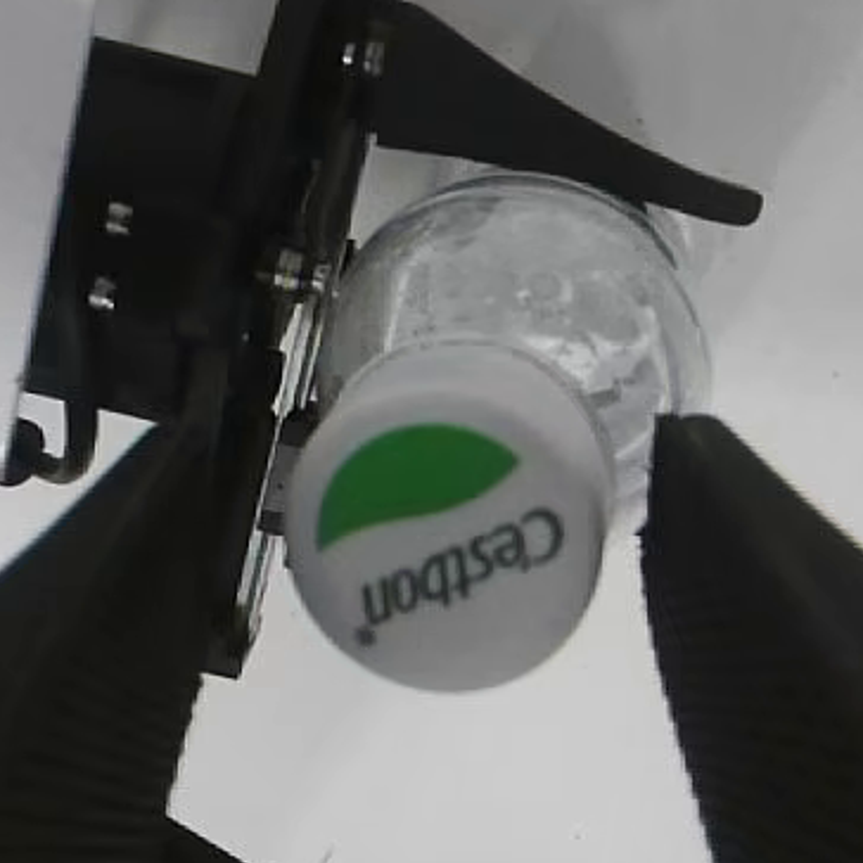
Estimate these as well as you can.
Which way and how far, horizontally and vertically, to line the fingers up with the small round white plastic cap? Use metres.
To face the small round white plastic cap head-on, the hand should translate 0.002 metres right and 0.011 metres up.
